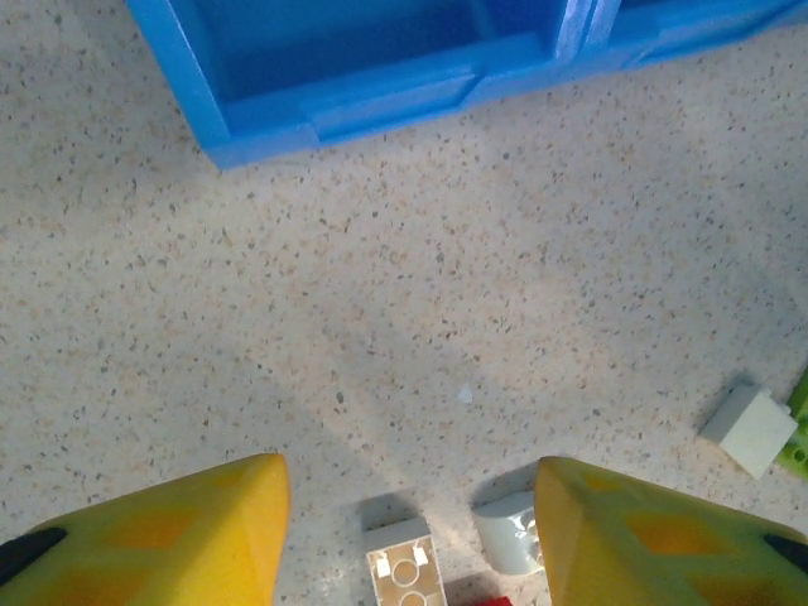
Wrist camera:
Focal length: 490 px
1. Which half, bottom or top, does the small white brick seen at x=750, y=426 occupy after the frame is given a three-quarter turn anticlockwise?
Bottom
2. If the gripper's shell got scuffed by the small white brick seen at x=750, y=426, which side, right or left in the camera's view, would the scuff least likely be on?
Left
